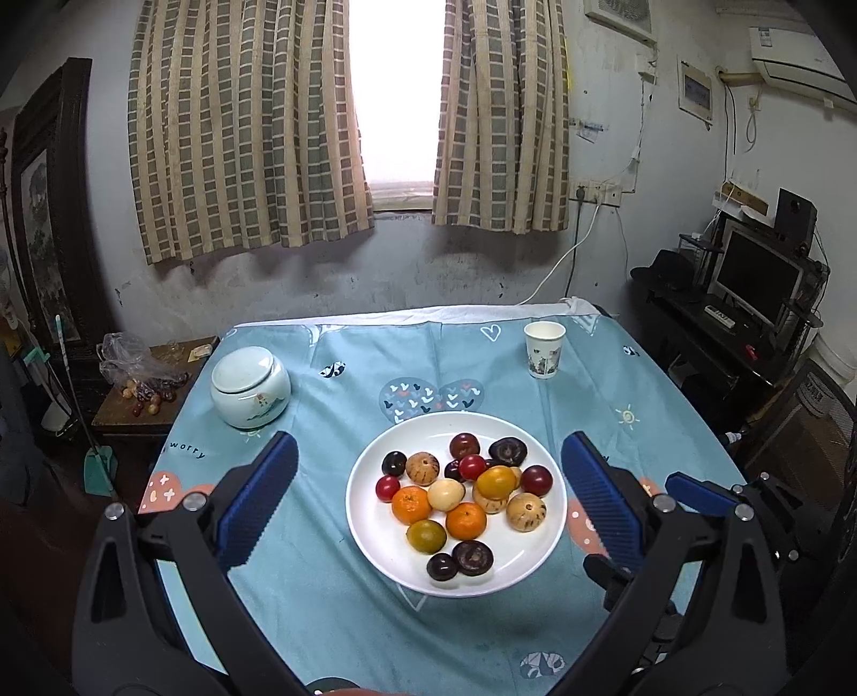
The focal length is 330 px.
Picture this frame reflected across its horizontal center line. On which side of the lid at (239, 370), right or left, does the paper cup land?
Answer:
right
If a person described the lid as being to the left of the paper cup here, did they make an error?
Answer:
no
